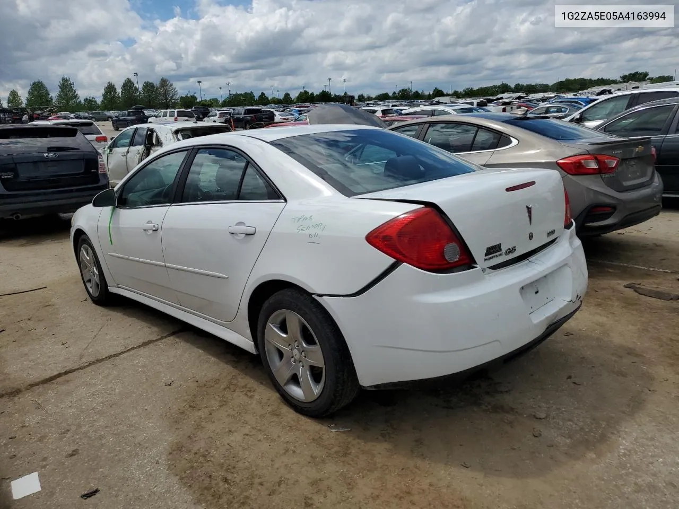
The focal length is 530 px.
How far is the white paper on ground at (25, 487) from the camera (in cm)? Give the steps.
Edge pixels: (11, 491), (39, 481)
True size ~ 14.4 cm
Size in the image = sqrt((39 - 11)**2 + (491 - 481)**2) = 30 px
Distance = focal length * true size / size in the image = 530 * 14.4 / 30 = 254.4 cm
